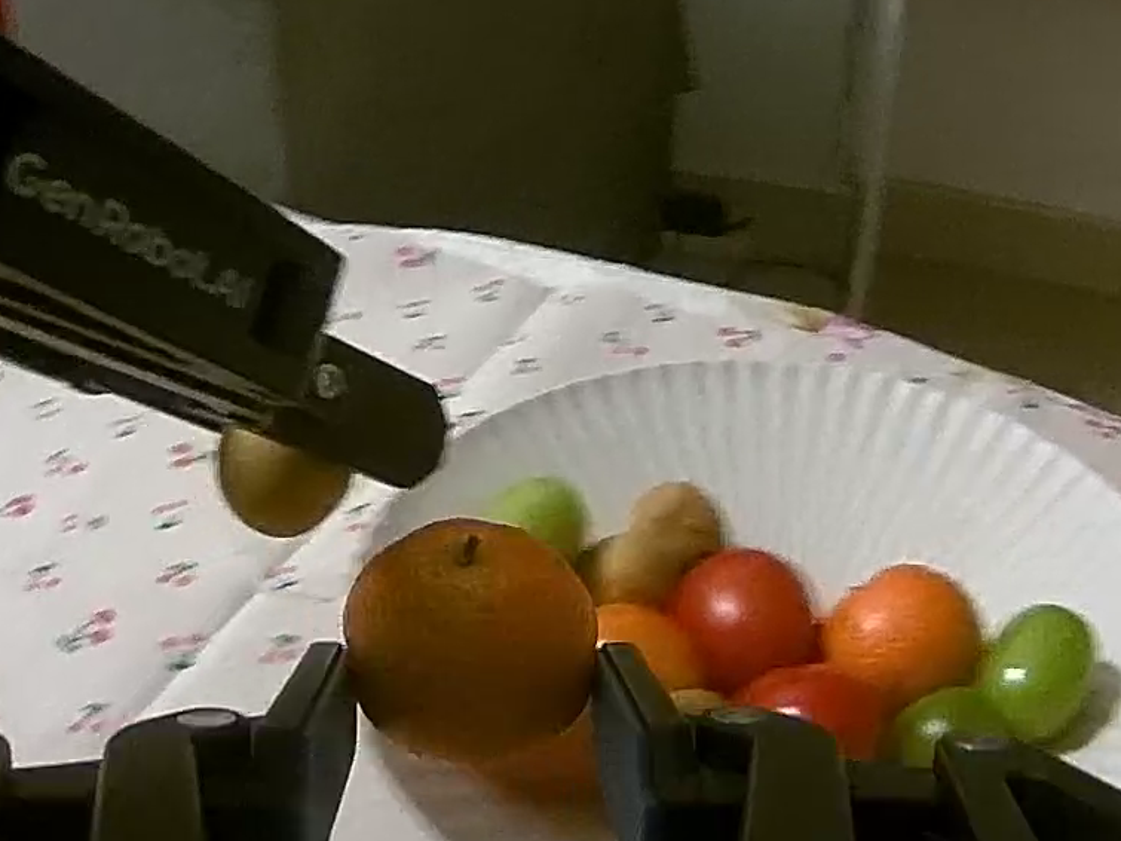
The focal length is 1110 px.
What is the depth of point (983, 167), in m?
1.204
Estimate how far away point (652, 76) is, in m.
1.060
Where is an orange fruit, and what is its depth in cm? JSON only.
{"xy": [466, 627], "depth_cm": 12.9}
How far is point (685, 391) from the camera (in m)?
0.328
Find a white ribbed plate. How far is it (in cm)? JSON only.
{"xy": [854, 473], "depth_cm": 30.8}
